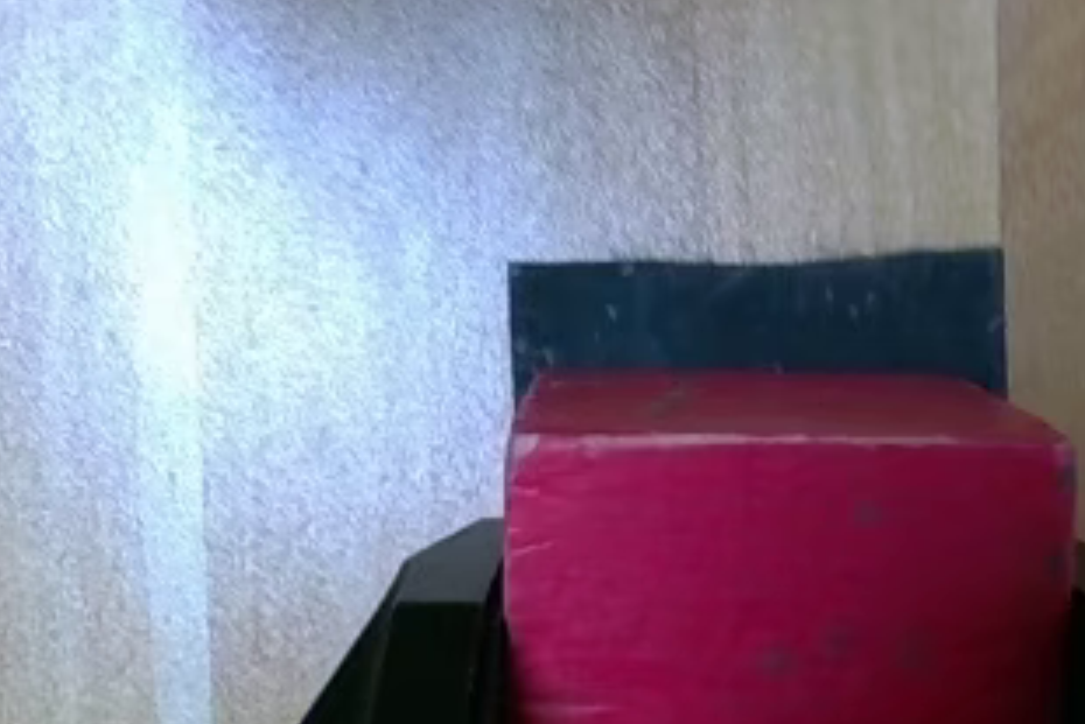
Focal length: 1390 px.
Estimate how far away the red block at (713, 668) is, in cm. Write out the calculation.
Physical span ≈ 4.0 cm
Edges: (509, 668), (1058, 668)
Span in the image = 1058 - 509 = 549 px
Depth = focal length * physical span / span in the image = 1390 * 4.0 / 549 = 10.1 cm
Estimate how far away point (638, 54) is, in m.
0.14
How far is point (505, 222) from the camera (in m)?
0.14
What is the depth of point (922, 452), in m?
0.10
